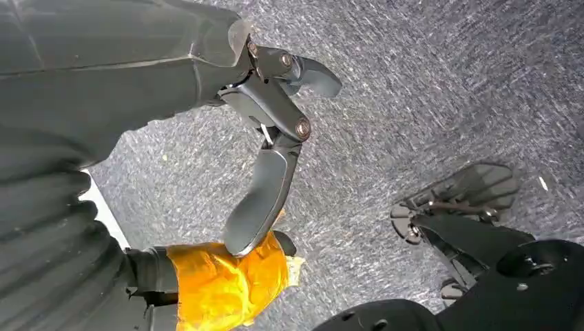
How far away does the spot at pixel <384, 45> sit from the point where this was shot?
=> About 43.7 cm.
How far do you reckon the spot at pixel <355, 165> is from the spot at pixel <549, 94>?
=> My estimate is 26.7 cm.
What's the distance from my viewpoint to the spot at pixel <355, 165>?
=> 49.1 cm or so.
